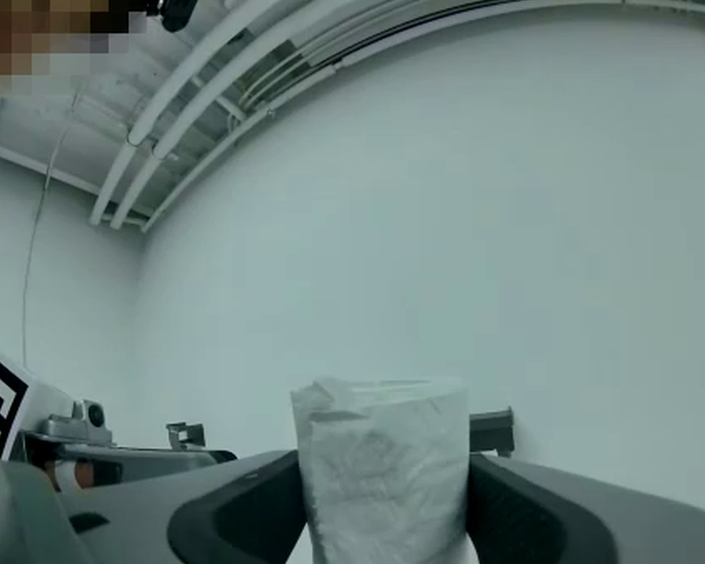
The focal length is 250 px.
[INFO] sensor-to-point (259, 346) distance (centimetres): 86.1
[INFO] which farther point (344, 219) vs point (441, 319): point (344, 219)
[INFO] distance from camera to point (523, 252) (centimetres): 51.4
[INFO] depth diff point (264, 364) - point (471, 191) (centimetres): 19.2
